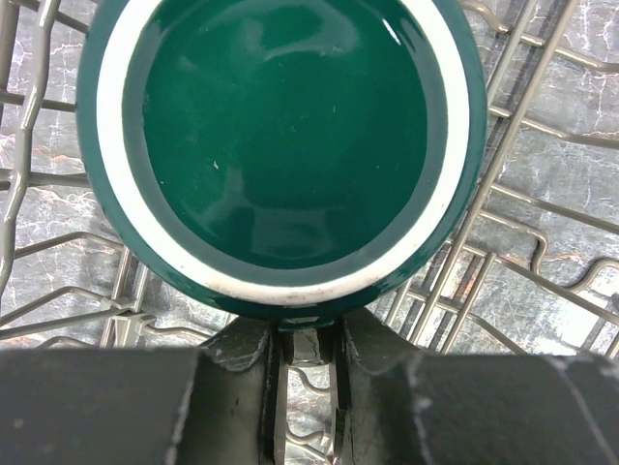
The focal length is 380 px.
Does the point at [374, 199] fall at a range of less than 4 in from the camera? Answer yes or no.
yes
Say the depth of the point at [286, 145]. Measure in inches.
3.5
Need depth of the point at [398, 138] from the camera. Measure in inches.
3.3
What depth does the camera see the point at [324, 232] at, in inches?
3.5
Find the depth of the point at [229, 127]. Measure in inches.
3.5
